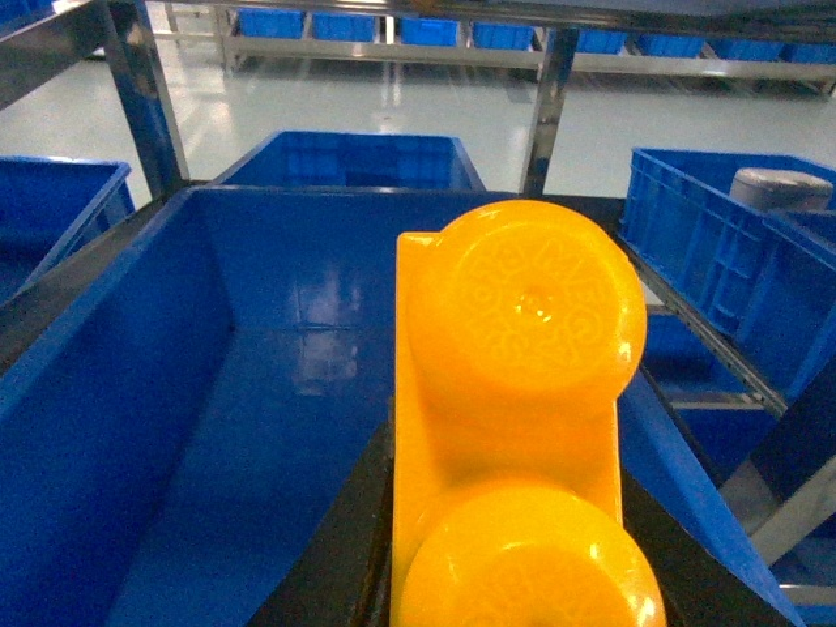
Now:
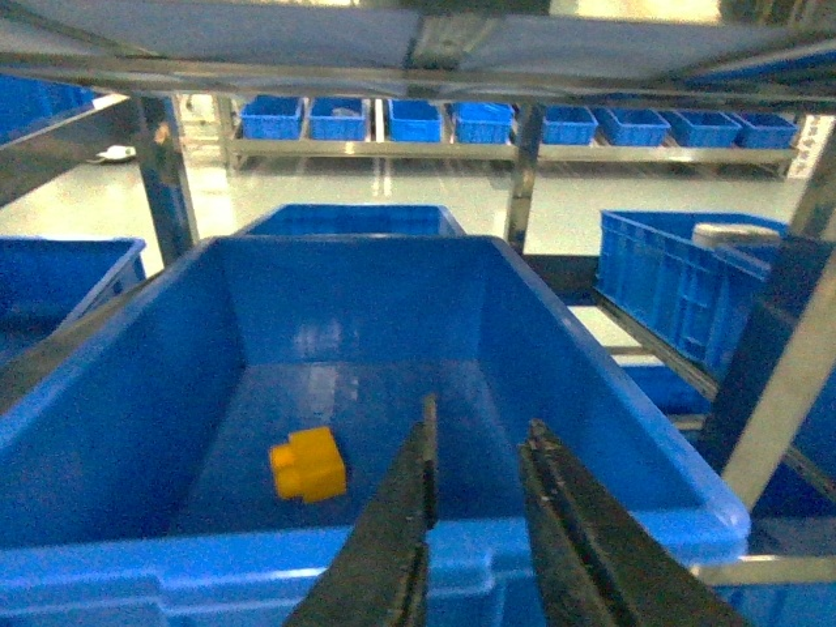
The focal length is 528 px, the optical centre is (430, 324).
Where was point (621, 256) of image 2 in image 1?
[650, 202]
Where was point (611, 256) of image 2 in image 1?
[640, 201]
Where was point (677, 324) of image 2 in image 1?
[708, 290]
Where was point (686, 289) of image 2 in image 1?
[724, 252]
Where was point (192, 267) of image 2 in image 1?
[167, 228]
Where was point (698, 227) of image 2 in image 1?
[740, 173]
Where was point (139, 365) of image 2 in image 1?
[97, 366]
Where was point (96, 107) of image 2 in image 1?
[57, 12]
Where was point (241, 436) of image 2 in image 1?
[227, 417]
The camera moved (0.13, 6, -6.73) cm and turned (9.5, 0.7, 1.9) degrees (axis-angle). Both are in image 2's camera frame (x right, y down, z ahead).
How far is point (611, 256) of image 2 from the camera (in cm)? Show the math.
Same point in image 1: (640, 201)
Lens distortion: small
Without the rotation = (640, 201) rotated by (-9.5, -0.7, -1.9) degrees = (625, 284)
Disparity in y = 284 − 256 = 28 px
Pixels from centre = 284 − 324 = -40 px
Depth = (focal length × move down − pixels from centre × move ahead) ÷ disparity = (528 × 6 − (-40) × (-6.73)) ÷ 28 = (3168 − 269.2) ÷ 28 = 2898.8 ÷ 28 = 103.5 cm
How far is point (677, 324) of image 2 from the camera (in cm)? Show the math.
Same point in image 1: (708, 290)
Lens distortion: small
Without the rotation = (708, 290) rotated by (-9.5, -0.7, -1.9) degrees = (700, 369)
Disparity in y = 369 − 324 = 45 px
Pixels from centre = 369 − 324 = 45 px
Depth = (focal length × move down − pixels from centre × move ahead) ÷ disparity = (528 × 6 − 45 × (-6.73)) ÷ 45 = (3168 − (-302.85)) ÷ 45 = 3470.85 ÷ 45 = 77.1 cm
